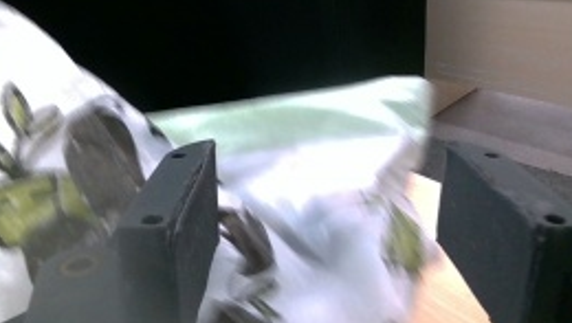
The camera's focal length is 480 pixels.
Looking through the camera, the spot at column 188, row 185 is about 3.6 in away.
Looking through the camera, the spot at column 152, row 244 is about 3.0 in away.
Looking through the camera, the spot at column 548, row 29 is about 58.1 in away.
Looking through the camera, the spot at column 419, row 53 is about 59.2 in away.
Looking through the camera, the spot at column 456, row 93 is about 86.8 in away.
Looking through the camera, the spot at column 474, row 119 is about 81.2 in away.
